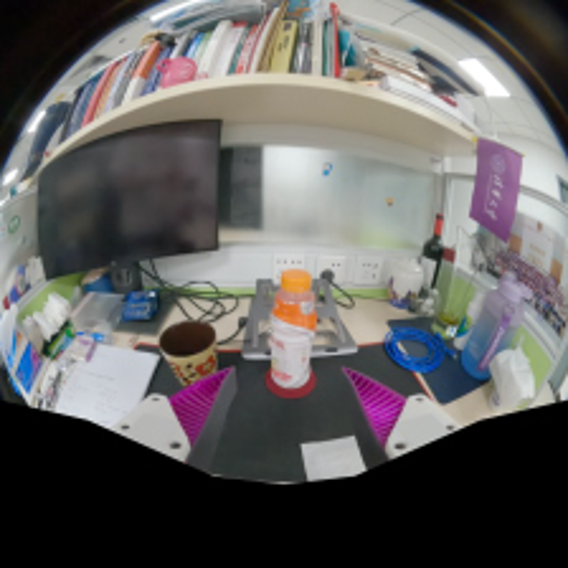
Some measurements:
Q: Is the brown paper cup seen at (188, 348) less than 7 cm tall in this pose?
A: no
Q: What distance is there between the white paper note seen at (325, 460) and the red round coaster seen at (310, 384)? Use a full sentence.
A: The white paper note seen at (325, 460) and the red round coaster seen at (310, 384) sit about 14.3 cm from each other.
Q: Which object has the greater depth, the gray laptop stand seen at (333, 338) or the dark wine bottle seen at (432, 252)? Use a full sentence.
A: Comparing how far the gray laptop stand seen at (333, 338) and the dark wine bottle seen at (432, 252) are from the camera, the farther is the dark wine bottle.
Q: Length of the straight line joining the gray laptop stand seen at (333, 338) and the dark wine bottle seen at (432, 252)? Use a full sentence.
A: distance from the gray laptop stand seen at (333, 338) to the dark wine bottle seen at (432, 252) is roughly 38.7 cm
